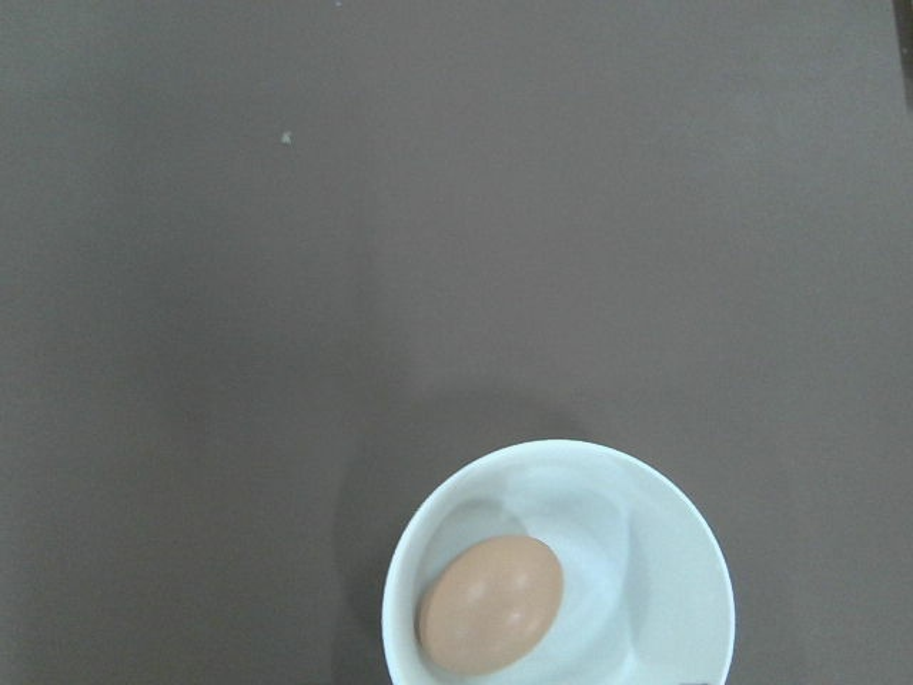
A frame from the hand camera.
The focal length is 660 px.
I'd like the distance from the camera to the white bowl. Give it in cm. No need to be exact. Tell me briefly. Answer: Roughly 21 cm.
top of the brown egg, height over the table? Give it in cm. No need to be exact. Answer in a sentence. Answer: It reaches 2 cm.
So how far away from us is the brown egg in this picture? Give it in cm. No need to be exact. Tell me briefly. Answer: Looks like 21 cm.
